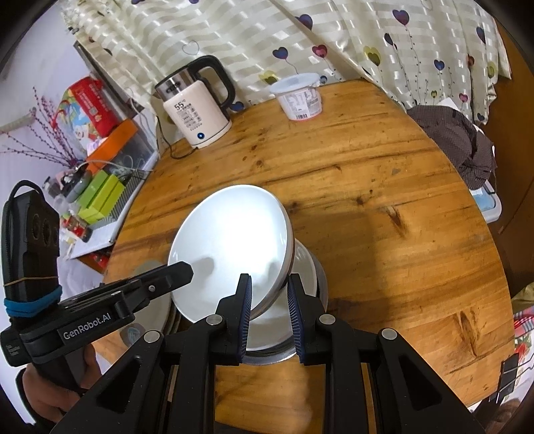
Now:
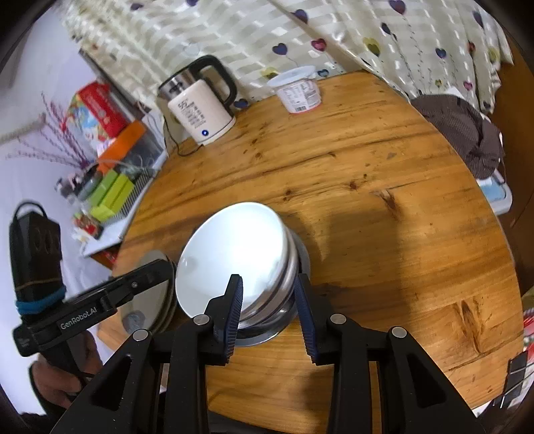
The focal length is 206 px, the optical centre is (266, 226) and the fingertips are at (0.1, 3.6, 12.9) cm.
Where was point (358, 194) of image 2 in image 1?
[364, 210]
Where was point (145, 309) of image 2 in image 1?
[144, 322]
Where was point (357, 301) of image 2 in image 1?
[367, 315]
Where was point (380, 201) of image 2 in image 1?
[387, 217]
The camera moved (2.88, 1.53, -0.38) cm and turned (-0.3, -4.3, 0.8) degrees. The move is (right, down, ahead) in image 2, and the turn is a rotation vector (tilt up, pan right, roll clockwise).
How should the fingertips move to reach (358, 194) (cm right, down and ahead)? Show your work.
Match in image 1: (364, 210)
Lens distortion: too large to triangulate
Depth ≈ 22.7 cm
Right of the camera ≈ 11.0 cm
Down from the camera ≈ -3.9 cm
Offset = (right, down, depth) - fingertips = (11.0, -3.9, 22.7) - (0.1, 3.6, 12.9) = (10.9, -7.5, 9.8) cm
Between the fingers? no
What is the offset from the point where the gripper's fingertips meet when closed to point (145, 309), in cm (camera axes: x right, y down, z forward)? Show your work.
Match in image 1: (144, 322)
Lens distortion: large, but it has little effect on this depth
Without the rotation = (144, 322) rotated by (0.3, 4.3, -0.8) degrees = (166, 318)
Shift in x = 166 - 145 = 21 px
Pixels from centre = 166 - 266 = -100 px
Depth = (focal length × move right - pixels from centre × move ahead) / shift = (206 × 2.88 - (-100) × (-0.38)) / 21 = (593.28 - 38) / 21 = 555.28 / 21 = 26.4 cm
Right of the camera ≈ -19.1 cm
Down from the camera ≈ 13.1 cm
Offset = (right, down, depth) - fingertips = (-19.1, 13.1, 26.4) - (0.1, 3.6, 12.9) = (-19.2, 9.5, 13.5) cm
Between the fingers? no
